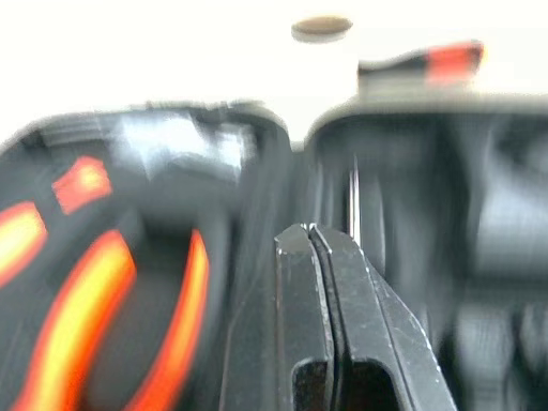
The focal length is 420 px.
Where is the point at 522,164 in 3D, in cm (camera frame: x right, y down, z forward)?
(9.7, -1.6, 16.5)

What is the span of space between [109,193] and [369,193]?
0.10 meters

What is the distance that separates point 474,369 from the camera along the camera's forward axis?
0.10 m

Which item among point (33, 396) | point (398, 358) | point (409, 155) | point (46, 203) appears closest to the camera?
point (398, 358)

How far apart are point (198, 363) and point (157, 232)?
0.06 meters

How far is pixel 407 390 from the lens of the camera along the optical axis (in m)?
0.06

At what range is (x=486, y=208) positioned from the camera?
145mm

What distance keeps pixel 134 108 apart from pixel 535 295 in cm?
18.3

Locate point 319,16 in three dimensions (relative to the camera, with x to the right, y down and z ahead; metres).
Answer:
(0.037, -0.157, 0.353)

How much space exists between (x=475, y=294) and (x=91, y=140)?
0.17 metres

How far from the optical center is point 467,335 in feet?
0.37

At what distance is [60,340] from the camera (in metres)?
0.11

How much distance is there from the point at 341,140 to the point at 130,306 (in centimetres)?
11.3

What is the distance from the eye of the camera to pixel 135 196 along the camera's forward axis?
162 millimetres

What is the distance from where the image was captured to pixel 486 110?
0.19m

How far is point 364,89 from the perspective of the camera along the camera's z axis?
256mm

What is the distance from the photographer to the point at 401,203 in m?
0.17

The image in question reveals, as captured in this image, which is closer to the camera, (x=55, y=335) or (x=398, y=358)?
(x=398, y=358)

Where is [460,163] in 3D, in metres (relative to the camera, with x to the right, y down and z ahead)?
(0.075, -0.017, 0.171)

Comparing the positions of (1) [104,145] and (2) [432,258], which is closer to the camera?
(2) [432,258]

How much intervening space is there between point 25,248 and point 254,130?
0.341ft

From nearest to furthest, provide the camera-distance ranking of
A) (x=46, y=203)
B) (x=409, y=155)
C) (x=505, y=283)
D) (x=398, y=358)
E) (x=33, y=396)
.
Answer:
(x=398, y=358)
(x=33, y=396)
(x=505, y=283)
(x=46, y=203)
(x=409, y=155)

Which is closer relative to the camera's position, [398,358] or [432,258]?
[398,358]
